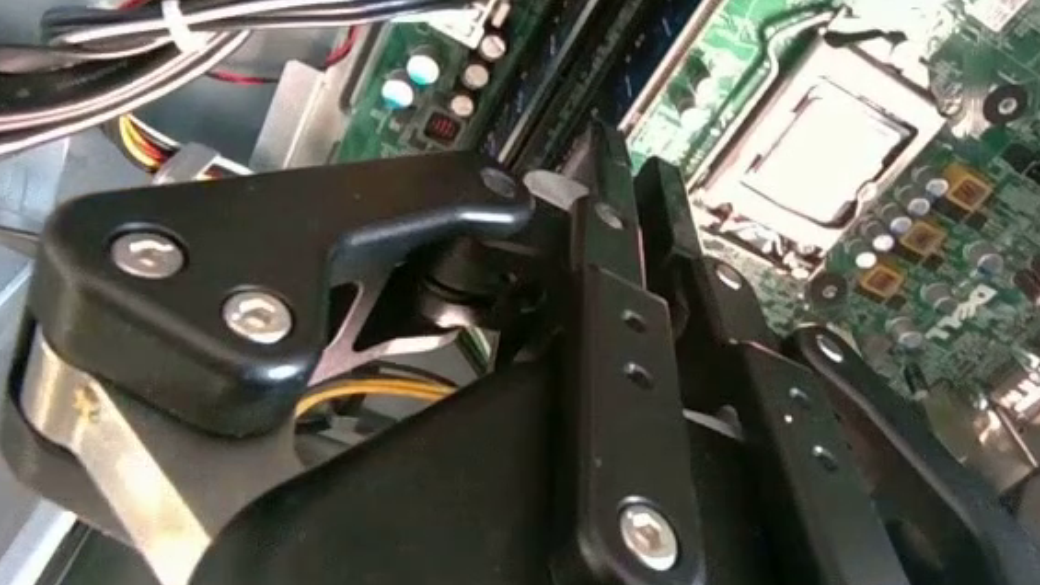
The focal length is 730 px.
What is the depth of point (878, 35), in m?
0.185
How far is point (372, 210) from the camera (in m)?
0.096
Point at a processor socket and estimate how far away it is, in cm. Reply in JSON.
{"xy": [827, 138], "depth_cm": 19.9}
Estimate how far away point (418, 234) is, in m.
0.100
